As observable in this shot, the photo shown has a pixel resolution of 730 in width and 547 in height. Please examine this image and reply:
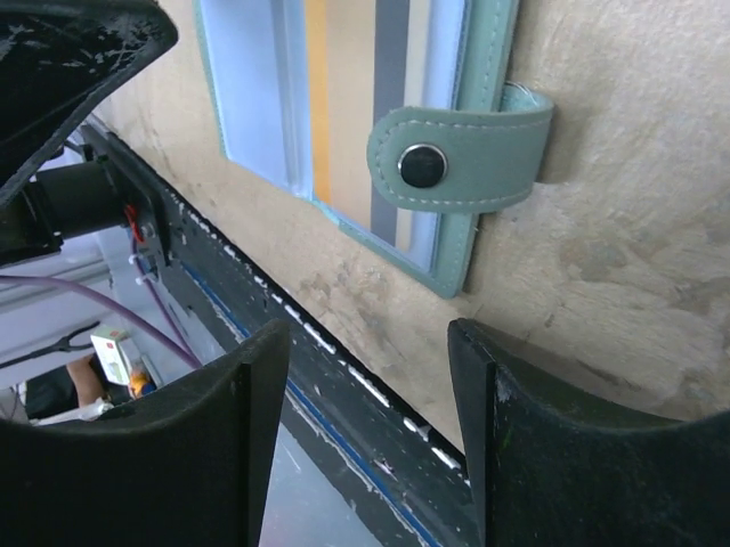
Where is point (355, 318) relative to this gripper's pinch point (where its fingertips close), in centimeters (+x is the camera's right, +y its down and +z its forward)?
(-0.7, 0.2, 5.2)

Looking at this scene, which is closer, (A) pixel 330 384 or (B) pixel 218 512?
(B) pixel 218 512

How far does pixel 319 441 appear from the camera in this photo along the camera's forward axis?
0.27 metres

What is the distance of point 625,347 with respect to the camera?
0.11 meters

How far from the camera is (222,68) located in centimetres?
18.9

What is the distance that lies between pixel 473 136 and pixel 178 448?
7.6cm

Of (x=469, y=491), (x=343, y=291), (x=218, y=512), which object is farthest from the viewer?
(x=343, y=291)

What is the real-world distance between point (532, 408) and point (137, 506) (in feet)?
0.20

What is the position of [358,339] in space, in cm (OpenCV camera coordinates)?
(-0.6, 2.7, 20.7)

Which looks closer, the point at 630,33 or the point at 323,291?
the point at 630,33

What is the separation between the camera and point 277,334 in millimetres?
128

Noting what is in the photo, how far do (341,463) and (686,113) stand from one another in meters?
0.24

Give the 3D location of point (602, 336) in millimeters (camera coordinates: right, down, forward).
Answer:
(58, 14, 112)

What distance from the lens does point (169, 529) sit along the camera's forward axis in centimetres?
6.8

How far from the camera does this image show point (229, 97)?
19.2cm

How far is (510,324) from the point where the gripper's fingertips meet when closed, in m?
0.04

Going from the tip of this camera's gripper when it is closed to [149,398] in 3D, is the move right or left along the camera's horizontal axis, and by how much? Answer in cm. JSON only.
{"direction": "left", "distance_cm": 4.1}

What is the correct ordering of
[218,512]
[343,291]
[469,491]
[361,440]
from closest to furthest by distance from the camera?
[218,512], [469,491], [343,291], [361,440]

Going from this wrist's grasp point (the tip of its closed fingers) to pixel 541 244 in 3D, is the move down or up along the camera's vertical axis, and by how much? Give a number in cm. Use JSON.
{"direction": "up", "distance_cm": 2.5}

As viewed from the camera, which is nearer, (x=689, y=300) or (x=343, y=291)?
(x=689, y=300)

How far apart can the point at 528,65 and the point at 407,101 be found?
32 millimetres

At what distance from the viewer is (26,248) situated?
0.35 m

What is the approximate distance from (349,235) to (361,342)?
59 millimetres

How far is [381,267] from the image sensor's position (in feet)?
0.57

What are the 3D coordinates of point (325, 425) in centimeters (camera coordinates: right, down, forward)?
(-2.7, 8.6, 26.2)

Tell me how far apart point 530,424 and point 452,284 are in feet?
0.21

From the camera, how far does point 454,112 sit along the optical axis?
8.6cm
